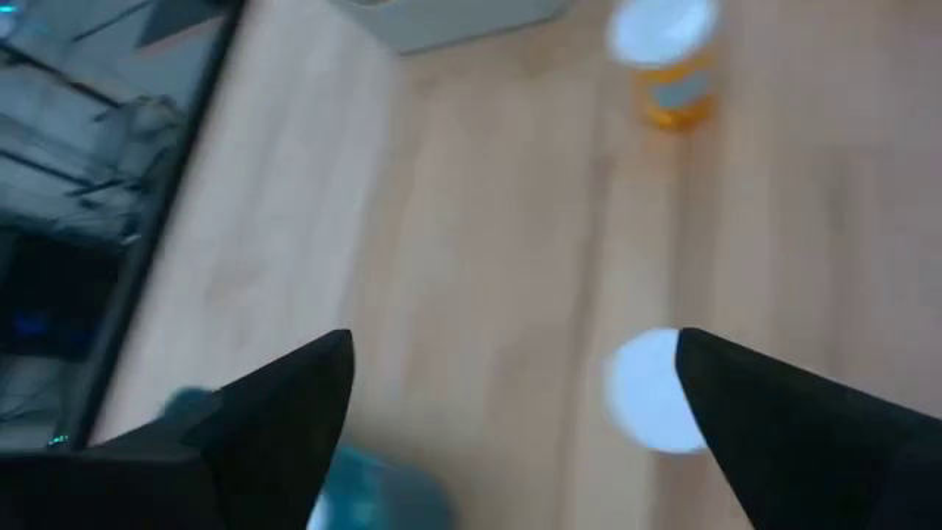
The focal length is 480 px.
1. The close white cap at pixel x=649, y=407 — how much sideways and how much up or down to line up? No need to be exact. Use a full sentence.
Aiming the tool tip at the close white cap at pixel x=649, y=407 without moving forward requires 2 inches right and 2 inches down.
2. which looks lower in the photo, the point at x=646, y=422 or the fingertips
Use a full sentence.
The point at x=646, y=422 is lower in the photo.
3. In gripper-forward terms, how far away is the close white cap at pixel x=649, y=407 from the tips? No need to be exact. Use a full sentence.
Only counting the approach direction, the close white cap at pixel x=649, y=407 is forward of the fingertip plane by 2 inches.
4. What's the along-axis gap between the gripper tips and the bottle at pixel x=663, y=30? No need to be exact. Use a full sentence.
The forward offset of the bottle at pixel x=663, y=30 from the gripper's fingertips along the tool axis is 6 inches.
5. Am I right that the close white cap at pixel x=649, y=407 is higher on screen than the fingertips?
No.
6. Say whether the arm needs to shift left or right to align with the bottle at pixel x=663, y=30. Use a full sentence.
The bottle at pixel x=663, y=30 is positioned to the gripper's right.
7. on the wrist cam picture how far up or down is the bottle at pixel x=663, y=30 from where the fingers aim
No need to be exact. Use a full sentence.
In the end effector's frame, the bottle at pixel x=663, y=30's up/down displacement from the approach line is 3 inches up.
